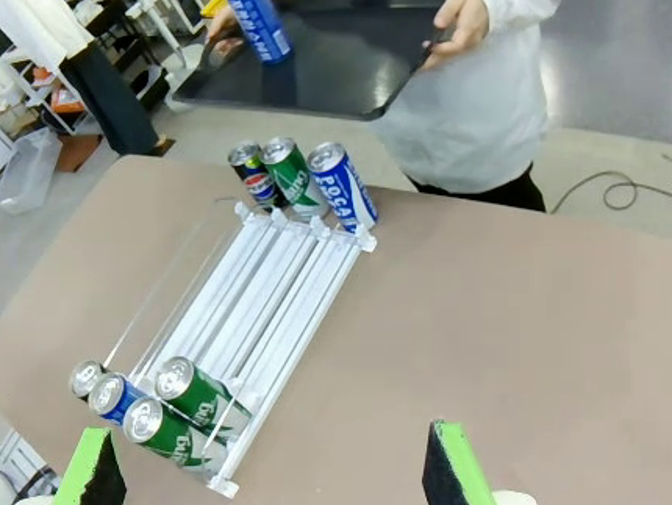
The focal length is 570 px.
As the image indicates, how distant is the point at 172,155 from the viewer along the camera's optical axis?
2806 mm

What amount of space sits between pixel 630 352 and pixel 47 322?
3.073 ft

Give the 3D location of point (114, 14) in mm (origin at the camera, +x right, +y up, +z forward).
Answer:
(-1176, 1296, 2725)

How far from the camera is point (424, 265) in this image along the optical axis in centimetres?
70.6

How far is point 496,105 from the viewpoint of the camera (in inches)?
31.32

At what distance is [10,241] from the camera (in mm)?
3031

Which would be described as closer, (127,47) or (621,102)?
(621,102)

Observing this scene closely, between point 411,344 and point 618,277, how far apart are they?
252 mm

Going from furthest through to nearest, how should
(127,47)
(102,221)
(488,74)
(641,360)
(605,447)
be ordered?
(127,47) > (102,221) > (488,74) > (641,360) > (605,447)

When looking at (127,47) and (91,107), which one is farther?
(127,47)

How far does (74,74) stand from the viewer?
2.32 m

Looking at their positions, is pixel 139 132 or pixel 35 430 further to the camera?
pixel 139 132

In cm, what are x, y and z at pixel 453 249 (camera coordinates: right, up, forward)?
(14.9, 0.4, 70.3)

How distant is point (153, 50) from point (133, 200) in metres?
2.55

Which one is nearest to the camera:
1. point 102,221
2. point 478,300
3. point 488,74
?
point 478,300

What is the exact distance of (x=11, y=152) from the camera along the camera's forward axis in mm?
3480

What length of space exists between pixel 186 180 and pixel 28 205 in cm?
243.2

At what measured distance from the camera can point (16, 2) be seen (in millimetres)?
1857

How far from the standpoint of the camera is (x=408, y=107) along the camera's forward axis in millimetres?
831

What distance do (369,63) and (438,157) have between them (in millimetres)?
322

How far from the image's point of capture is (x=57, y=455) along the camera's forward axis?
2.446 ft

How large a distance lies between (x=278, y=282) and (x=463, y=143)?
35.8cm

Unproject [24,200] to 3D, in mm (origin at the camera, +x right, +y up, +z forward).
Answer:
(-1775, 300, 2896)
